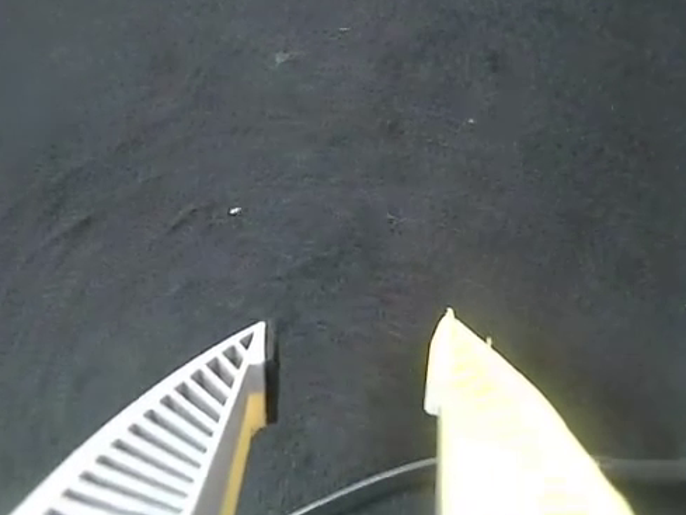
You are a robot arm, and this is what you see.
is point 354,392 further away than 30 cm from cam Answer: no
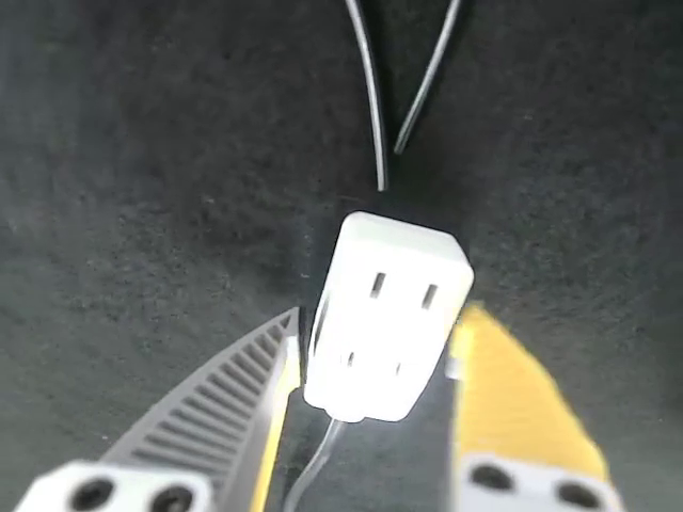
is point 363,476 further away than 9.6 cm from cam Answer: yes
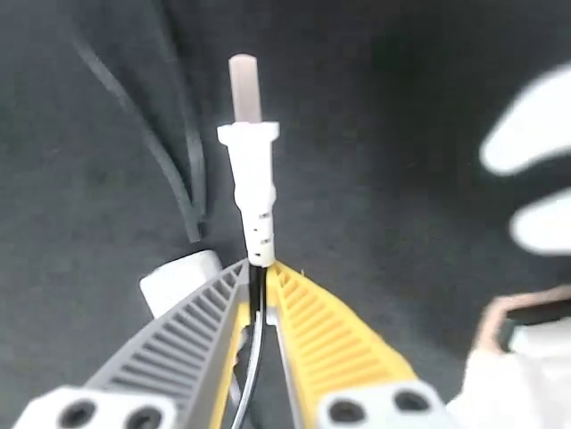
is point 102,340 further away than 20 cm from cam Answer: yes
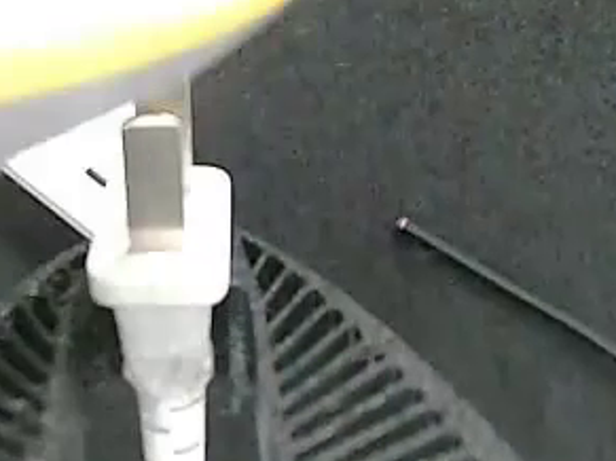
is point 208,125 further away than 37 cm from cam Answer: no
